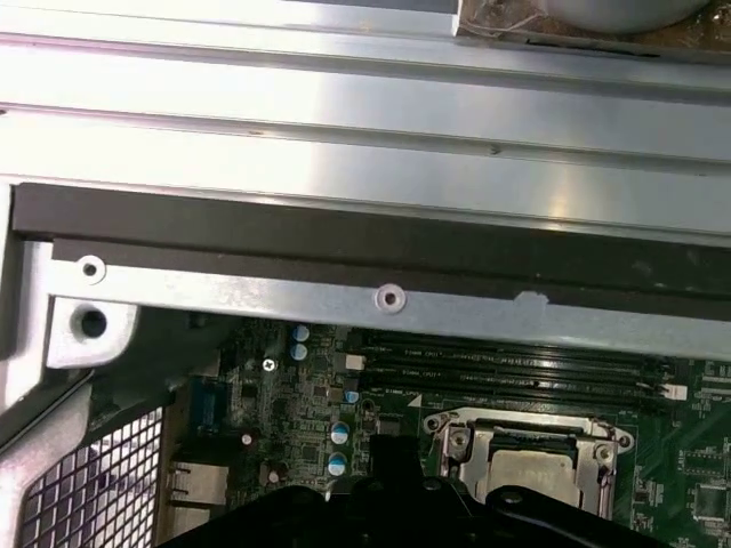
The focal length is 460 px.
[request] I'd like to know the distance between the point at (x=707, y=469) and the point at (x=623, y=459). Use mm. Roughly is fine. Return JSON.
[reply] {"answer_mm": 41}
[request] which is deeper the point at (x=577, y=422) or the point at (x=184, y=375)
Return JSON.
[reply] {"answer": "point at (x=577, y=422)"}
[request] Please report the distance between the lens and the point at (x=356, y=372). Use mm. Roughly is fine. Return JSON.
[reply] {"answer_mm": 213}
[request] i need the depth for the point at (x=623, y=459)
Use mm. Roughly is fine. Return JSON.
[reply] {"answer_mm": 219}
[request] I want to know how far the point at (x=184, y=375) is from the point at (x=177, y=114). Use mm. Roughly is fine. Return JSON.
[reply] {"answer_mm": 159}
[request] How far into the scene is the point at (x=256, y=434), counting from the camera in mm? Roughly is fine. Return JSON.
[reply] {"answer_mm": 219}
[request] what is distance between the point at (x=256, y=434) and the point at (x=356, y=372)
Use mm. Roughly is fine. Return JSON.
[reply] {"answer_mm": 58}
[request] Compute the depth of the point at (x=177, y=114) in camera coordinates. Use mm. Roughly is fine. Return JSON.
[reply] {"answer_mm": 247}
